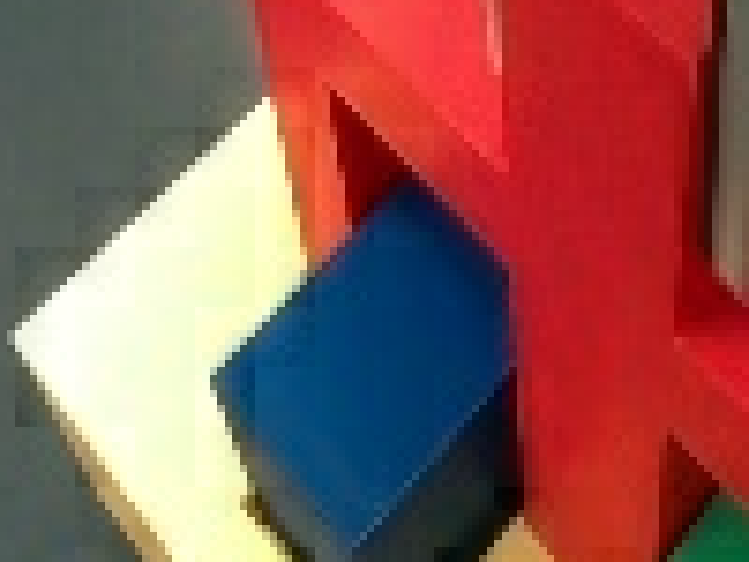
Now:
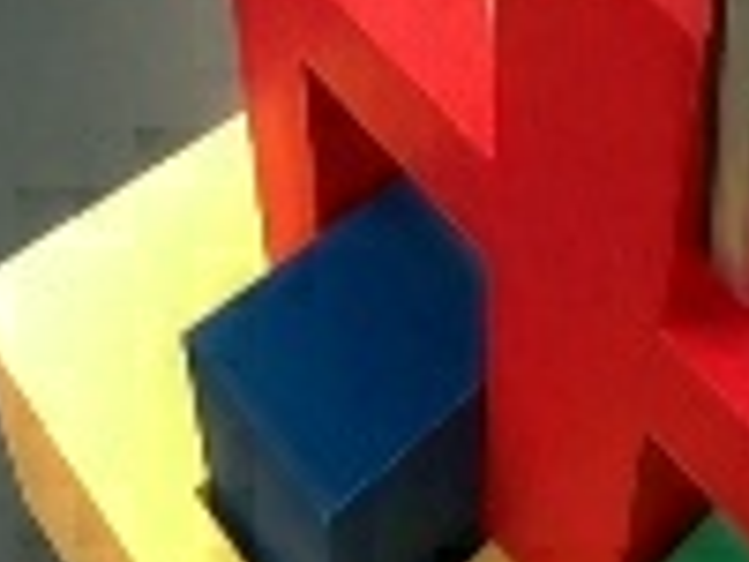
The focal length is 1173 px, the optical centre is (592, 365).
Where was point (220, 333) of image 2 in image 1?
[247, 369]
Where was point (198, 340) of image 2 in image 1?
[226, 379]
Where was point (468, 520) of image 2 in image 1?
[495, 504]
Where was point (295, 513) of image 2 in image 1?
[326, 536]
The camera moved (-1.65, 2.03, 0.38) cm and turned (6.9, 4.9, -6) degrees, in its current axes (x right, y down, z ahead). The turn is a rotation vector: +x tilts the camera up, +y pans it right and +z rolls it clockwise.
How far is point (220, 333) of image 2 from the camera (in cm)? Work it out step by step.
In image 1: (247, 369)
Lens distortion: small, but non-square pixels can throw off triangulation
Estimated depth ~ 18.0 cm
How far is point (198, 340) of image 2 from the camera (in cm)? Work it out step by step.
In image 1: (226, 379)
Lens distortion: small
Corrected for the turn = (226, 379) rotated by (-6.9, -4.9, 6) degrees = (103, 478)
Disparity in y = 478 - 340 = 138 px
Pixels from centre = 478 - 365 = 113 px
Depth = (focal length * move down - pixels from centre * move ahead) / disparity = (1173 * 2.03 - 113 * 0.38) / 138 = (2381.19 - 42.94) / 138 = 2338.25 / 138 = 16.9 cm
